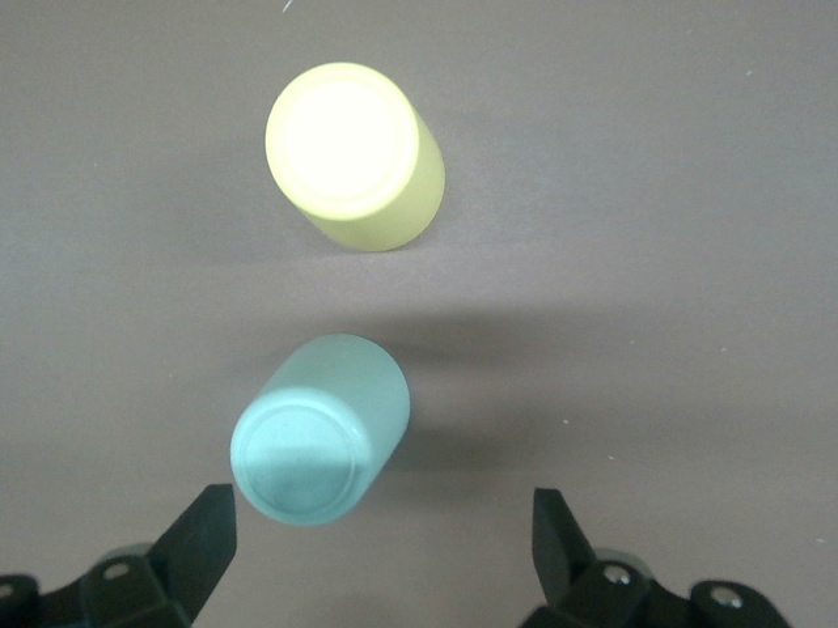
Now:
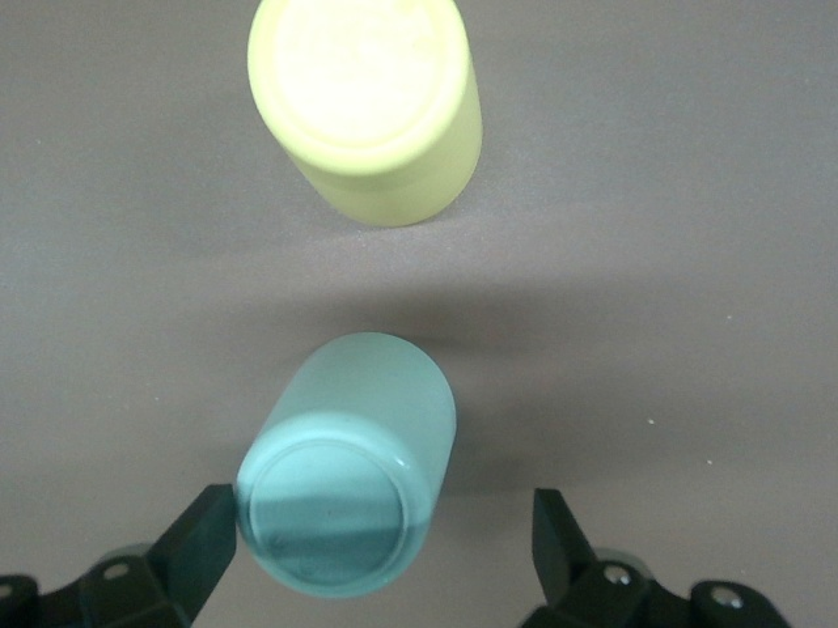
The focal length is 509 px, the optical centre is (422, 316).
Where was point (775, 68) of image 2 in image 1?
[674, 151]
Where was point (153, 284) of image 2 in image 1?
[176, 283]
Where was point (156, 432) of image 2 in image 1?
[167, 403]
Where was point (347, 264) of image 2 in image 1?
[332, 279]
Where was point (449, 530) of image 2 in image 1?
[399, 500]
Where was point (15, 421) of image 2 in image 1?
[53, 386]
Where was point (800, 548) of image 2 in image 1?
[680, 533]
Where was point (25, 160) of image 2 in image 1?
[83, 178]
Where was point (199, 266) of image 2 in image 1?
[214, 271]
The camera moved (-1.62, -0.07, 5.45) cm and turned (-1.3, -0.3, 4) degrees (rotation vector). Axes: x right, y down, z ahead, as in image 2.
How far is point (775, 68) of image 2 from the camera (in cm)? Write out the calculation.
Same point in image 1: (674, 151)
Lens distortion: small
Without the rotation = (674, 151) rotated by (1.3, 0.3, -4) degrees = (667, 120)
Parallax in x = 667 - 775 = -108 px
Pixels from centre = 667 - 422 = 245 px
Depth = (focal length × move right - pixels from centre × move ahead) / parallax = (509 × (-1.62) - 245 × 5.45) / (-108) = (-824.58 - 1335.25) / (-108) = -2159.83 / (-108) = 20.0 cm
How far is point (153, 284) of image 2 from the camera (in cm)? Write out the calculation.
Same point in image 1: (176, 283)
Lens distortion: small
Without the rotation = (176, 283) rotated by (1.3, 0.3, -4) degrees = (177, 289)
Parallax in x = 177 - 153 = 24 px
Pixels from centre = 177 - 422 = -245 px
Depth = (focal length × move right - pixels from centre × move ahead) / parallax = (509 × (-1.62) - (-245) × 5.45) / 24 = (-824.58 - (-1335.25)) / 24 = 510.67 / 24 = 21.3 cm
